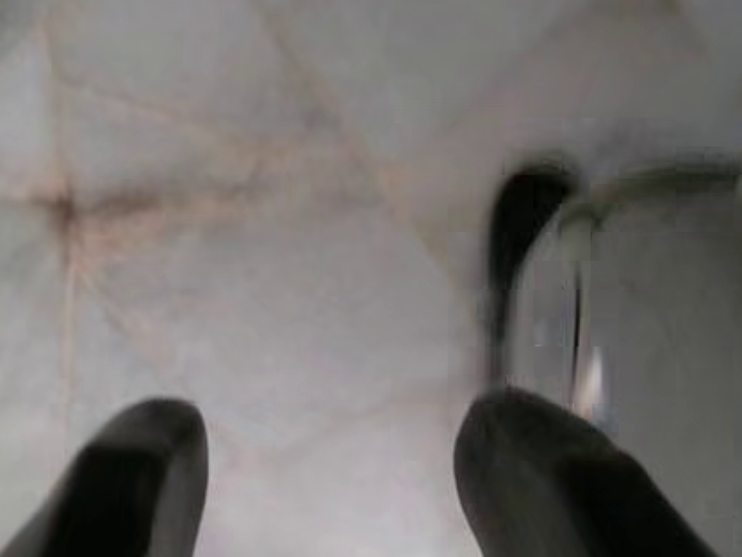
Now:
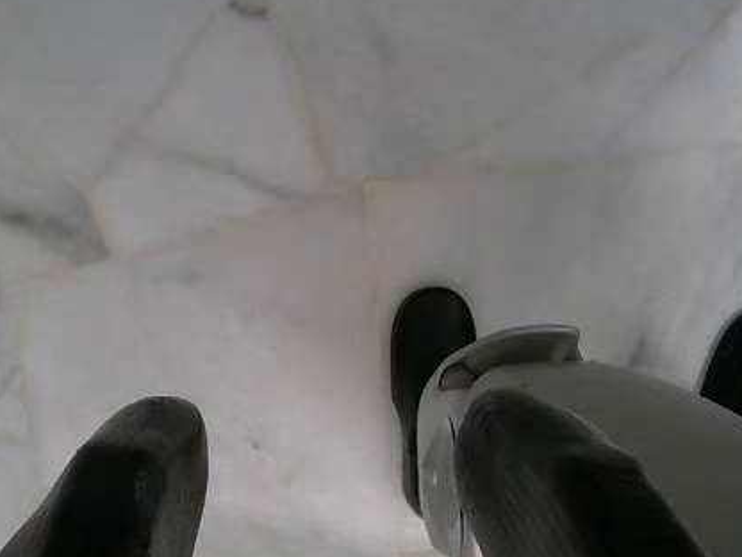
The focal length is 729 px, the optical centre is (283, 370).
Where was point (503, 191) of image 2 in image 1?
hidden
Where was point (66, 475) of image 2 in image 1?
on the gripper
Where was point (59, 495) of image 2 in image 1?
on the gripper
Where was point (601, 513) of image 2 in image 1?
on the gripper
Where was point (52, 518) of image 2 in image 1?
on the gripper
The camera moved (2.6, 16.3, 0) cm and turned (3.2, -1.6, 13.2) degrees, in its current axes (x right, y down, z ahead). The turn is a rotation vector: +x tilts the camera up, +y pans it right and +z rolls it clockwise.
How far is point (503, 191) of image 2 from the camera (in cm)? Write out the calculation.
Same point in image 1: hidden, so can't triangulate
Depth ≈ 61.3 cm
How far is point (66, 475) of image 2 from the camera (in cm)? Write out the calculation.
Same point in image 1: it moves with the camera, so can't triangulate
Depth ≈ 7.4 cm
